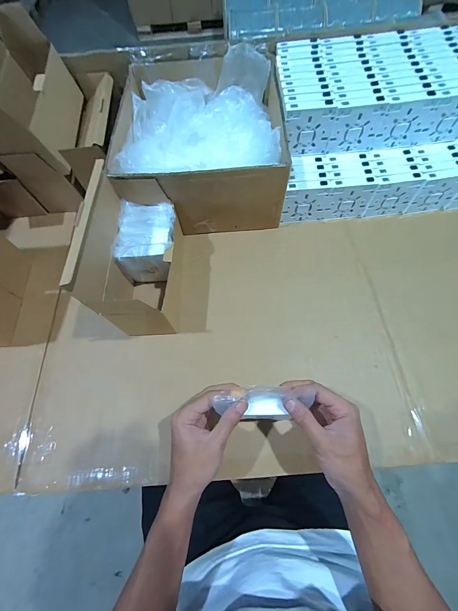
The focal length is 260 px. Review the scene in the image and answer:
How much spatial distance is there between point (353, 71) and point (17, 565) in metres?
1.74

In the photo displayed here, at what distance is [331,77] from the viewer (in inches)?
18.85

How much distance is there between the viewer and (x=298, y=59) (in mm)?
507

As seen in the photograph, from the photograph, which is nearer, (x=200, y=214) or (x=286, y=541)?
(x=286, y=541)

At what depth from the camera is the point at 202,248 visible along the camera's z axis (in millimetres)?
550

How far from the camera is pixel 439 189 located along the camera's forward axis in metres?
0.52

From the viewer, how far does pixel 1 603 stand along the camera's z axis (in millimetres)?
911

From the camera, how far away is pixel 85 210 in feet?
1.16

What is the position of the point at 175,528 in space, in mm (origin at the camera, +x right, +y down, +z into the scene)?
(-59, 248, 294)

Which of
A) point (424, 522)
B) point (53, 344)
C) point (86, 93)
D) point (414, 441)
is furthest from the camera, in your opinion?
point (424, 522)

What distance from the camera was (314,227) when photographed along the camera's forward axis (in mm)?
557

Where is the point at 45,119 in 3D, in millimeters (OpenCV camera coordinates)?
(-319, -323, 461)

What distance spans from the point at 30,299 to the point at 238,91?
0.61 m

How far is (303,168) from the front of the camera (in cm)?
51.4

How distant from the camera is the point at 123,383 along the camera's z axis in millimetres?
446

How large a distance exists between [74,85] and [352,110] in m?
0.56

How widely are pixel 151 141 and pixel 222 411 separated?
0.55 meters

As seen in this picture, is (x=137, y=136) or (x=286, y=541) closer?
(x=286, y=541)

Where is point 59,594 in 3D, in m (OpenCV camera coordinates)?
(-0.582, 0.992, 0.907)

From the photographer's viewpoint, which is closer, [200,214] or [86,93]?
[200,214]

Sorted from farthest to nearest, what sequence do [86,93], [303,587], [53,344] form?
[86,93]
[53,344]
[303,587]

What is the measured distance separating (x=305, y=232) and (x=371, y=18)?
248.1 cm

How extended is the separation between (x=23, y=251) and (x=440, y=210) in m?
0.87
